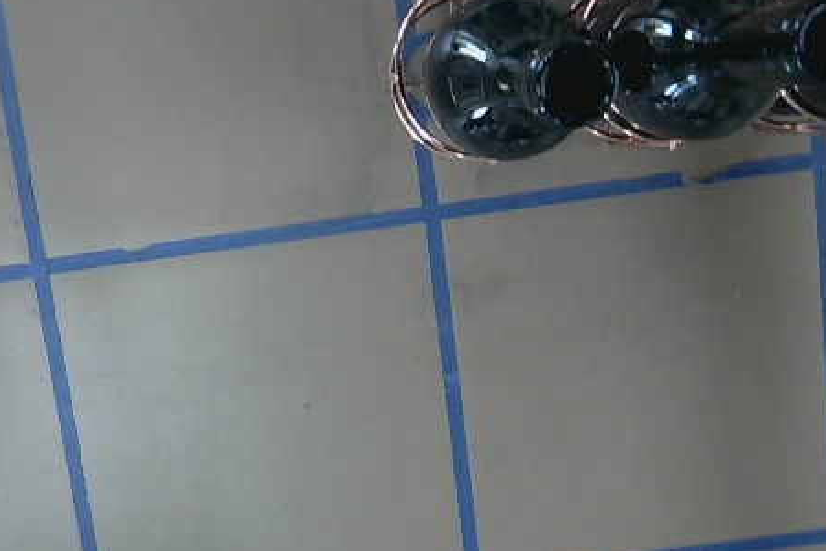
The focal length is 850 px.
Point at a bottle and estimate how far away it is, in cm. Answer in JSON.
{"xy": [524, 65], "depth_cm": 27.4}
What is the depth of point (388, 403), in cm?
53.5
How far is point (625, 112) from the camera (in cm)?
39.0
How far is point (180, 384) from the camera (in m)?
0.536
